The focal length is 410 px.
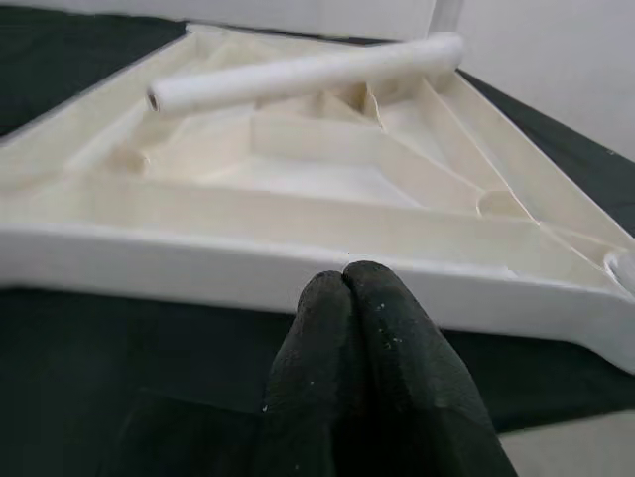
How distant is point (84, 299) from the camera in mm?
162

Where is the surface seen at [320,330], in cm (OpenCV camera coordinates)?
(0.0, 1.6, 6.8)

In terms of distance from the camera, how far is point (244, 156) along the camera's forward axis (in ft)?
0.842

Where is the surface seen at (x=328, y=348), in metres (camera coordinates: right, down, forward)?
(0.001, 0.018, 0.064)

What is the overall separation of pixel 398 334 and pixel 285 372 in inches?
0.75

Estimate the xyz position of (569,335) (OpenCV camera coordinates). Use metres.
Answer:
(0.107, 0.042, 0.174)

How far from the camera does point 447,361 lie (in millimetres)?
65

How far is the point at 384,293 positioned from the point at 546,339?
14.3 centimetres

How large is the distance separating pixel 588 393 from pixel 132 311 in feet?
0.637

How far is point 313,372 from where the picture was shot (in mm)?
61

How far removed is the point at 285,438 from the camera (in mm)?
56

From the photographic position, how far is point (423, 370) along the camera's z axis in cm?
6.1

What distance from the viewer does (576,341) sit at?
0.178 meters

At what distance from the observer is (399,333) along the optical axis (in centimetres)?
6.6

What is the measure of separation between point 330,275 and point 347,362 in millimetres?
27

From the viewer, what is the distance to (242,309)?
167mm

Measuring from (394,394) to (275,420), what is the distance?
0.058ft
